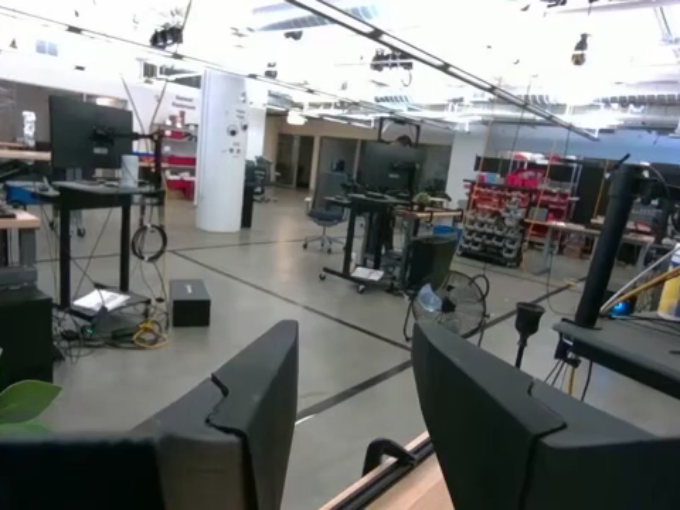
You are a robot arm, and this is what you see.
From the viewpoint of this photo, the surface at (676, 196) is 1.05 metres away.
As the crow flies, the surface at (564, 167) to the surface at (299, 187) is 3.03 metres.
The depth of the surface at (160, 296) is 3.44 metres.
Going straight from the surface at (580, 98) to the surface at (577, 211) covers 1.23 metres.
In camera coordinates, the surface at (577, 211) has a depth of 5.14 metres.
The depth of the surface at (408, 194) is 4.25 metres.
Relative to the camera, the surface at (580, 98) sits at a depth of 5.10 metres.
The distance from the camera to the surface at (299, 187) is 5.79 metres.
